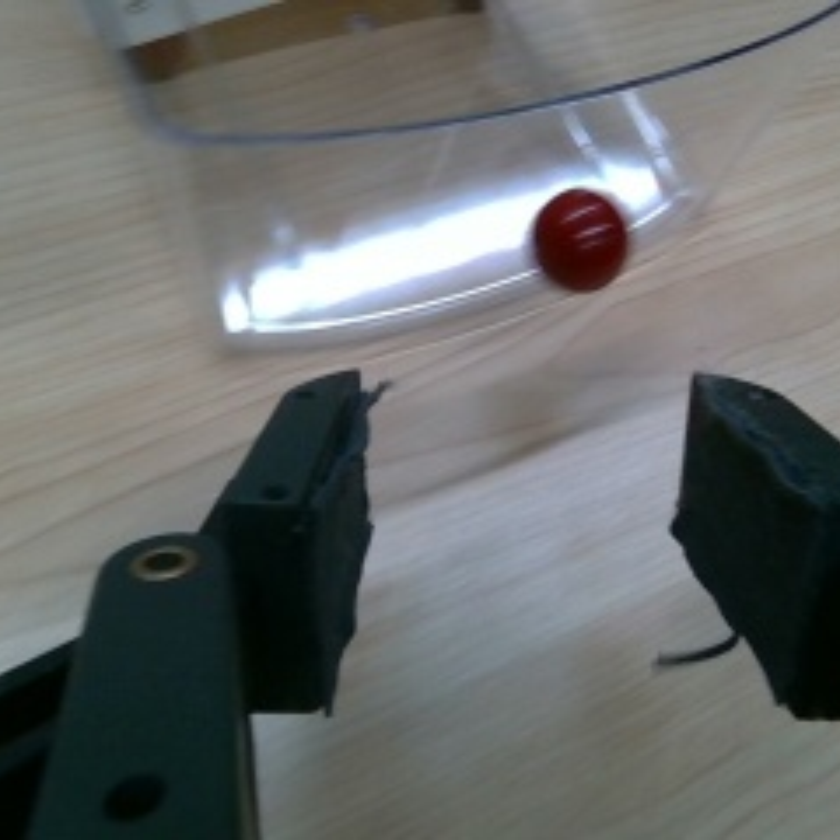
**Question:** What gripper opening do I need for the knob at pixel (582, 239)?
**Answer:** 1.7 centimetres

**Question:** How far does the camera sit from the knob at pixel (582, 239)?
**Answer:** 12.7 centimetres

